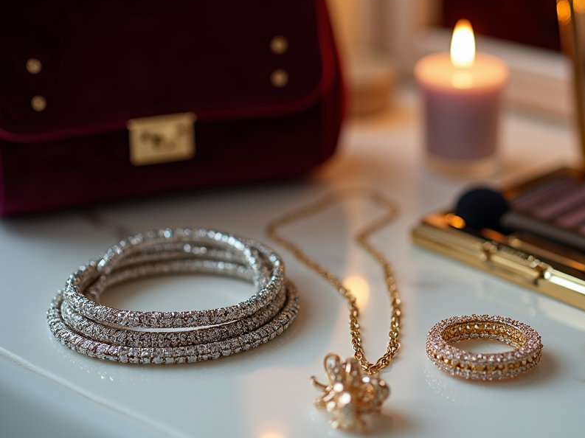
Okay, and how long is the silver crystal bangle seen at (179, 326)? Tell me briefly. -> Roughly 0.081 metres at its longest.
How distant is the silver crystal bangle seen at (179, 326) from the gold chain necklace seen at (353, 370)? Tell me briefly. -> About 0.063 metres apart.
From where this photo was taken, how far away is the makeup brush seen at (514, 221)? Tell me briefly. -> 0.483 metres.
